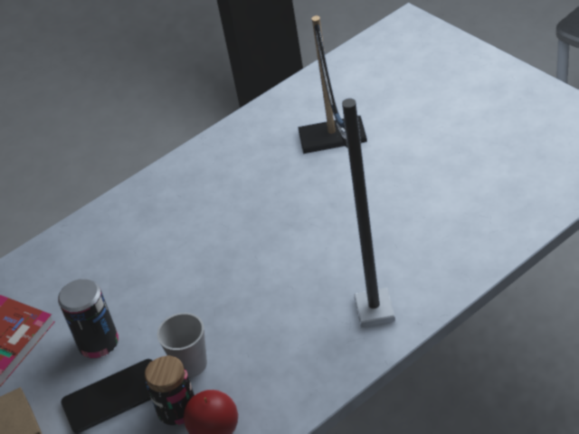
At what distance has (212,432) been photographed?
5.015 ft

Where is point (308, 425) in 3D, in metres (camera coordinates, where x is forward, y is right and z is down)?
(1.575, 0.028, 0.300)

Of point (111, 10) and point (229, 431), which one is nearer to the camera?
point (229, 431)

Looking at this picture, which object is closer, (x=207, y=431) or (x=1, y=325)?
(x=207, y=431)

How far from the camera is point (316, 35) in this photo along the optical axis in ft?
6.034

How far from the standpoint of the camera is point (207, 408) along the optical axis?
153.3cm

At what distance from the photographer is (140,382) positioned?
166.1 centimetres

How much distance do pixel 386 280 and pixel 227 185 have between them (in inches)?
14.73

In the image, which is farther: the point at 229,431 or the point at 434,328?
the point at 434,328

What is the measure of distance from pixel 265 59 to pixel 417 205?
122.6cm

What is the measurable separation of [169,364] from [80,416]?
177mm

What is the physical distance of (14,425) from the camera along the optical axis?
5.190 ft

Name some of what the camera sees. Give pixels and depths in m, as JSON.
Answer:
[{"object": "cup", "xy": [184, 335], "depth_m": 1.675}, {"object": "phone", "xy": [107, 398], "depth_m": 1.648}]

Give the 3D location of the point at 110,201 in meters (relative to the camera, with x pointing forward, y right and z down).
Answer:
(1.973, -0.322, -0.029)

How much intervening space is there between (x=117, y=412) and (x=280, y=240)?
409 millimetres

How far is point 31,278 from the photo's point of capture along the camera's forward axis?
6.109 feet

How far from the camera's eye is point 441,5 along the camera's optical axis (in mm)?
3562

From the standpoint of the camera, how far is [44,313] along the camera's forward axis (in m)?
1.773
